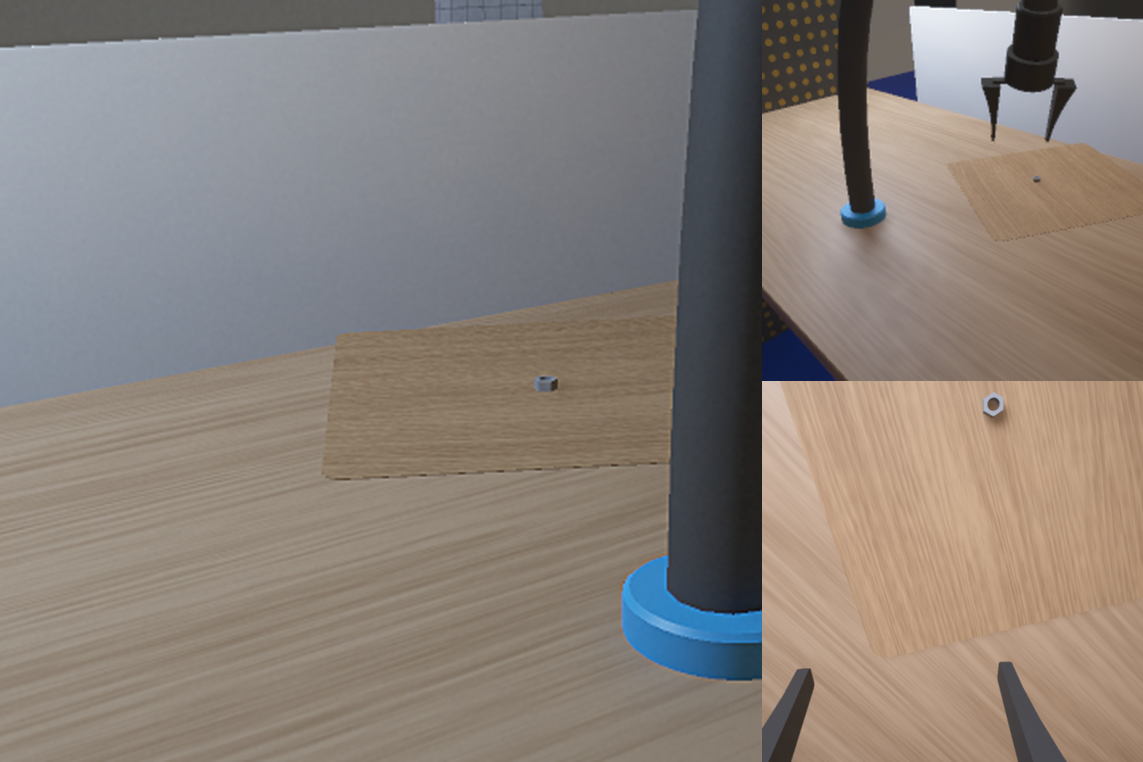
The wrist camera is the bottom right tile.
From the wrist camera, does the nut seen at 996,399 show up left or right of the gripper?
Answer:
right
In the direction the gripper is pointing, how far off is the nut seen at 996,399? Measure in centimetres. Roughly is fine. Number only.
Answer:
19
